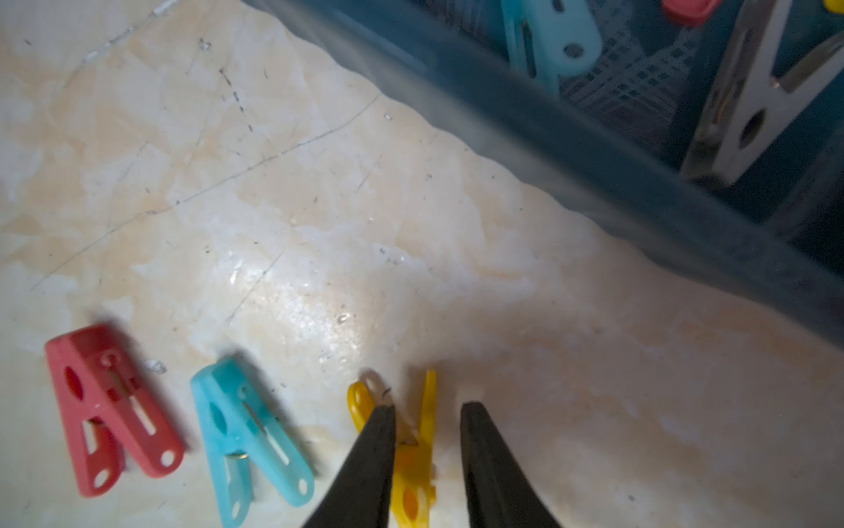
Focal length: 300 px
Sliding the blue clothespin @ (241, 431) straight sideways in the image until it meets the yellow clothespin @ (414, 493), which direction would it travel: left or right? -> Right.
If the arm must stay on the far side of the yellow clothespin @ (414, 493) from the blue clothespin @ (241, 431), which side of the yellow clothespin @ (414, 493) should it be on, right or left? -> Right.
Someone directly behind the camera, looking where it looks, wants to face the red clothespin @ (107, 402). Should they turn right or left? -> Left.
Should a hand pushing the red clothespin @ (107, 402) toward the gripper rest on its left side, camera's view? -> Yes.
